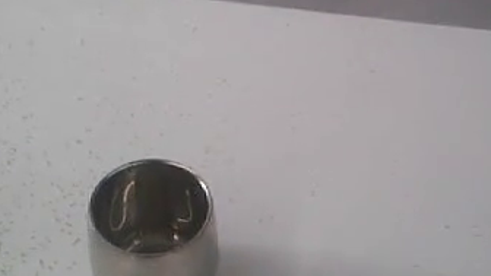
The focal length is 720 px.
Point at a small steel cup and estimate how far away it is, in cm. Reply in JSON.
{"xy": [151, 211], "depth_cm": 43.3}
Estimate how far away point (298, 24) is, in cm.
62.8
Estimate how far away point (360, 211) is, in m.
0.493
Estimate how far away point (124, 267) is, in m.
0.377
